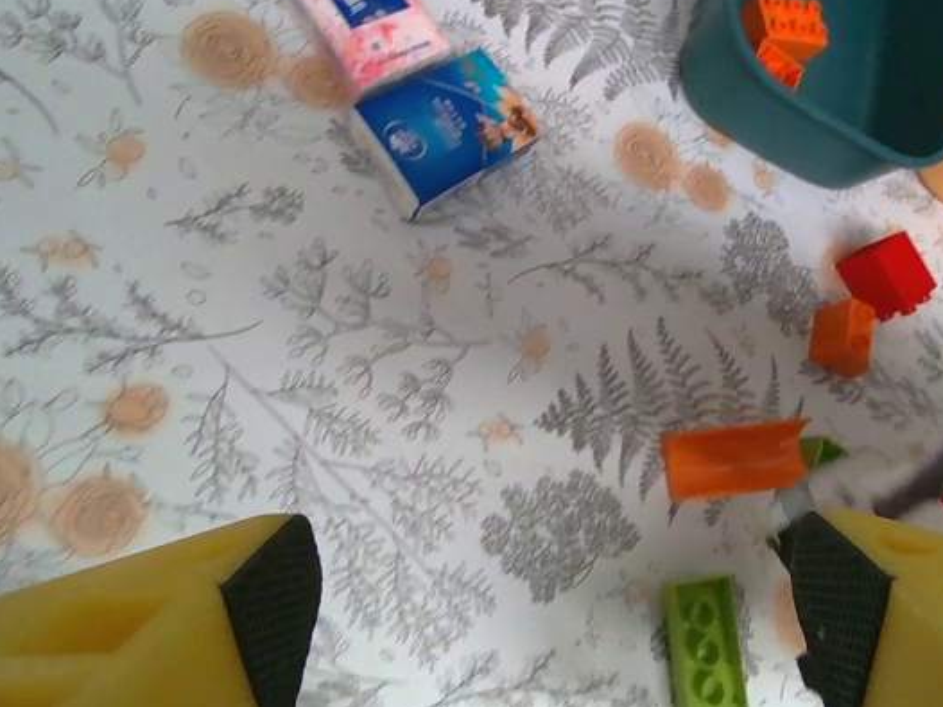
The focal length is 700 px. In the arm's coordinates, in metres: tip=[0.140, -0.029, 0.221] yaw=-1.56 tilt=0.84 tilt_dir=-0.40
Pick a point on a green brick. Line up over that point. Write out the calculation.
Green brick: at (709, 686)
Going straight down, the gripper lands at: (341, 523)
Error right in the image ≈ 0.164 m
Error up in the image ≈ -0.074 m
Image right, in the arm's axes = (cos(yaw), sin(yaw)) = (cos(-1.56), sin(-1.56)) = (0.011, -1.000)
Image up, in the arm's axes = (-sin(yaw), cos(yaw)) = (1.000, 0.011)
Move = error right × image right + error up × image up = 0.164 × (0.011, -1.000) + (-0.074) × (1.000, 0.011) = (-0.072, -0.165) m
New position = tip + move = (0.140, -0.029) + (-0.072, -0.165) = (0.068, -0.194) m
Distance to move = √((-0.072)² + (-0.165)²) = 0.180 m
Lined up before the move (within 0.02 m)? 0.180 ≥ 0.02, so no
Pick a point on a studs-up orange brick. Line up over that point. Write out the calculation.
Studs-up orange brick: at (845, 323)
Going straight down, the gripper lands at: (341, 523)
Error right in the image ≈ 0.255 m
Error up in the image ≈ 0.096 m
Image right, in the arm's axes = (cos(yaw), sin(yaw)) = (cos(-1.56), sin(-1.56)) = (0.011, -1.000)
Image up, in the arm's axes = (-sin(yaw), cos(yaw)) = (1.000, 0.011)
Move = error right × image right + error up × image up = 0.255 × (0.011, -1.000) + 0.096 × (1.000, 0.011) = (0.099, -0.254) m
New position = tip + move = (0.140, -0.029) + (0.099, -0.254) = (0.239, -0.283) m
Distance to move = √(0.099² + (-0.254)²) = 0.273 m
Lined up before the move (within 0.02 m)? 0.273 ≥ 0.02, so no
